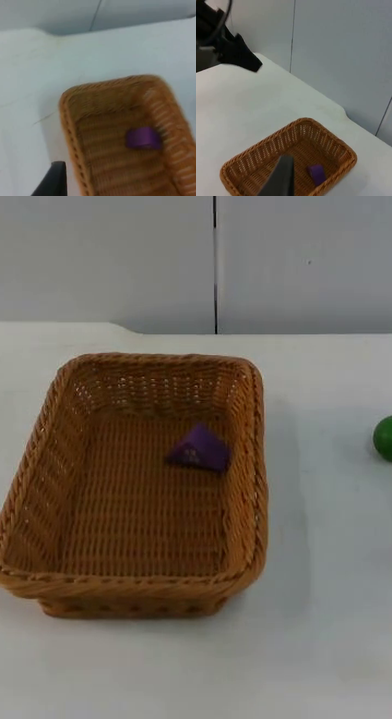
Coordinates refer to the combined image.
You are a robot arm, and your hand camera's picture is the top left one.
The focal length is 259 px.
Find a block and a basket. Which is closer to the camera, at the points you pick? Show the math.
Block: at (143, 137), depth ≈ 43.0 cm
Basket: at (75, 140), depth ≈ 37.9 cm
Depths: 37.9 < 43.0
Answer: basket
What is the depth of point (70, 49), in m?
0.518
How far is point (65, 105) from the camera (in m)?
0.396
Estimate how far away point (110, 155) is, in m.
0.436
